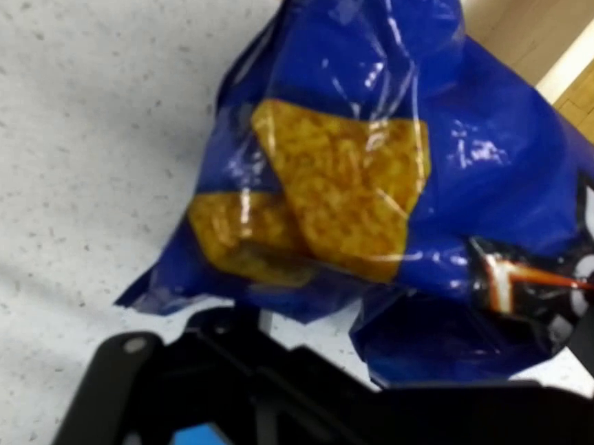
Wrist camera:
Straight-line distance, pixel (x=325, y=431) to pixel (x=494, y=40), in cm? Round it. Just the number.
26
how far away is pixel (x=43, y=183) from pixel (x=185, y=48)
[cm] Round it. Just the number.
7
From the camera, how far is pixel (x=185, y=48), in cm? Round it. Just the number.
15
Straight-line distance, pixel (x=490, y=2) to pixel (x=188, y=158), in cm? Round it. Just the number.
22
